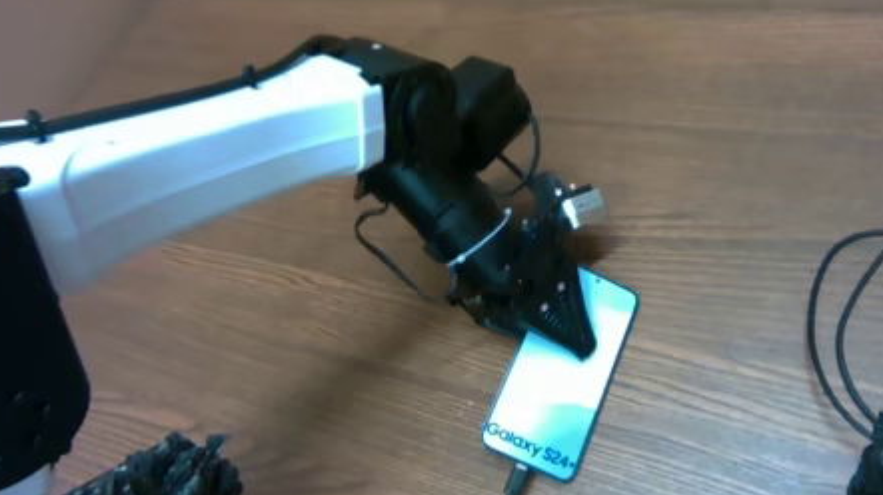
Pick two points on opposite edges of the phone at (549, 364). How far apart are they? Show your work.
Actual size ~ 7.6 cm
Edge pixels: (517, 351), (605, 389)
Size in pixels = sqrt((605 - 517)**2 + (389 - 351)**2) = 96 px
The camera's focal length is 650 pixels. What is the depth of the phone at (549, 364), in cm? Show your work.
Distance from the camera = focal length * actual size / size in pixels = 650 * 7.6 / 96 = 51.5 cm
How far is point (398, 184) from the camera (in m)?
0.427
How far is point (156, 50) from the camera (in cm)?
89.3
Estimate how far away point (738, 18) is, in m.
0.663
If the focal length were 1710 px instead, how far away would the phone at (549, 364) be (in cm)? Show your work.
Distance from the camera = focal length * actual size / size in pixels = 1710 * 7.6 / 96 = 135.4 cm
